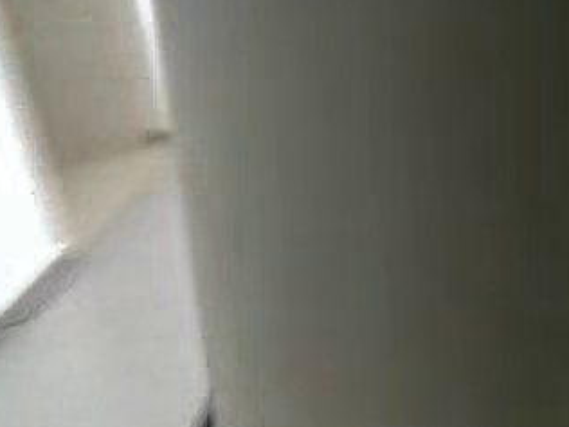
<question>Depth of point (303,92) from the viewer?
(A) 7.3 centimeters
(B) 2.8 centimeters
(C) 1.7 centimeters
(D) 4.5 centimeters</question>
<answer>D</answer>
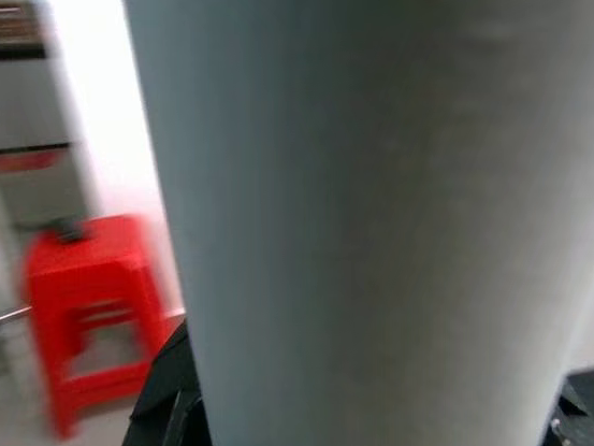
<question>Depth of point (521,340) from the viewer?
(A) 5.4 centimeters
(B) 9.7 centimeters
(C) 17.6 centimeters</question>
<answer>A</answer>
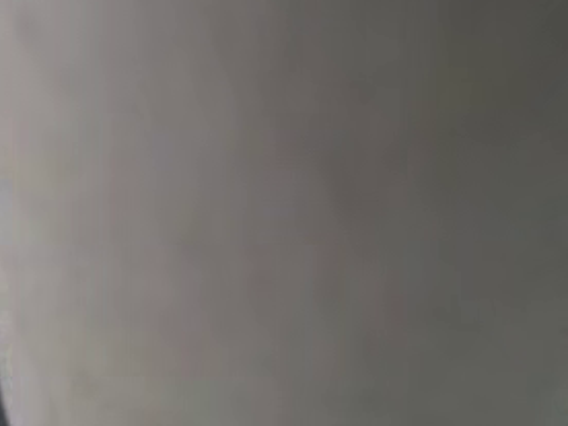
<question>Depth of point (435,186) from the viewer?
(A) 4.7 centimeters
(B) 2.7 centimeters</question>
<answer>A</answer>
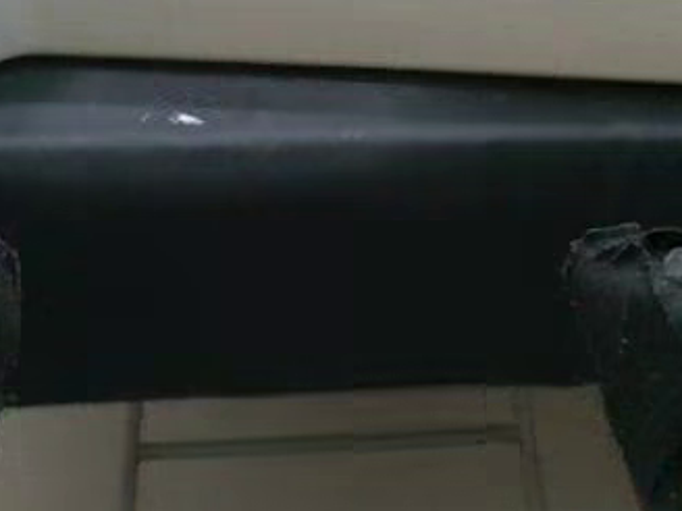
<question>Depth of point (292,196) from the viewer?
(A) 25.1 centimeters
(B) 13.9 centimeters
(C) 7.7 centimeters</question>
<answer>A</answer>
